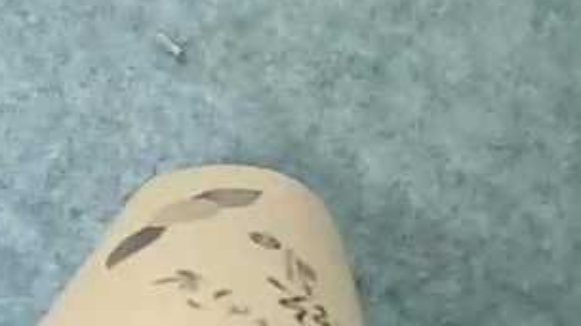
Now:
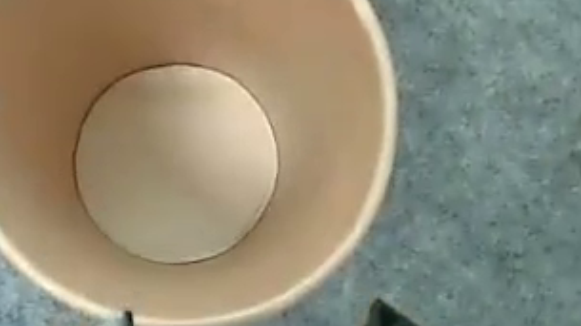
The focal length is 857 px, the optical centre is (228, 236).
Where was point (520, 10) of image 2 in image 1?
out of view
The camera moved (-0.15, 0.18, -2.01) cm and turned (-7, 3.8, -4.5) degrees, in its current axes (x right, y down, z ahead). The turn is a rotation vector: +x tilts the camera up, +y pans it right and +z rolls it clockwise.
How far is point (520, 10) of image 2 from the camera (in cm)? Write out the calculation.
Same point in image 1: out of view, so can't triangulate
Depth by eye ≈ 23.3 cm
